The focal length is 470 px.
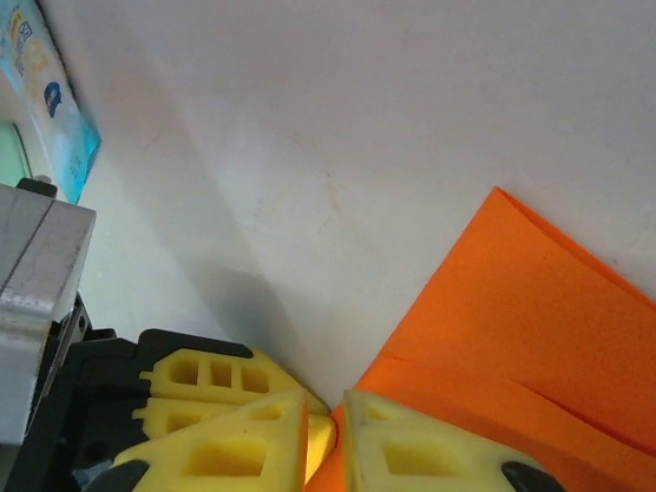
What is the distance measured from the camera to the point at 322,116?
139 millimetres

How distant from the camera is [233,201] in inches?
7.14

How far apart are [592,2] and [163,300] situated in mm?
224

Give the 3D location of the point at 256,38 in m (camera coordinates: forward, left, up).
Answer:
(0.153, 0.024, 0.069)

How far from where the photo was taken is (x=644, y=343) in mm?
89

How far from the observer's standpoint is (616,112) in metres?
0.086

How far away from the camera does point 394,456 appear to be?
7.1 cm

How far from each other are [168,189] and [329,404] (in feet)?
0.415

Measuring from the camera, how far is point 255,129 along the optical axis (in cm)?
16.3

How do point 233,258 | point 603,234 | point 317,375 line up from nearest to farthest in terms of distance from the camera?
1. point 603,234
2. point 317,375
3. point 233,258

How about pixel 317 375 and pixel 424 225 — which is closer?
pixel 424 225

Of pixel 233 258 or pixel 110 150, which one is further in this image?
pixel 110 150

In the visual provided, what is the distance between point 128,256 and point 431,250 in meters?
0.210

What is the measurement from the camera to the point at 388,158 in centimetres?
12.4

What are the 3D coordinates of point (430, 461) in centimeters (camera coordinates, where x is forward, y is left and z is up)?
(7.3, -1.6, -3.4)

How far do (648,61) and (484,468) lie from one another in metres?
0.074

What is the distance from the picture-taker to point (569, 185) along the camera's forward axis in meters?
0.094

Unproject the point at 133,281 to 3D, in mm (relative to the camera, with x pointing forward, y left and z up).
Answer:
(272, 115, -21)

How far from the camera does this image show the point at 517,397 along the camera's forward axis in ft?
0.353

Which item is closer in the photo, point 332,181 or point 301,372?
point 332,181

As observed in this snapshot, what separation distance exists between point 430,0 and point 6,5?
0.319 metres

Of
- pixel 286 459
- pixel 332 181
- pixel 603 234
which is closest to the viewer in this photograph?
pixel 286 459

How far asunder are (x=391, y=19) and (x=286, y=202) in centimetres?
6.7
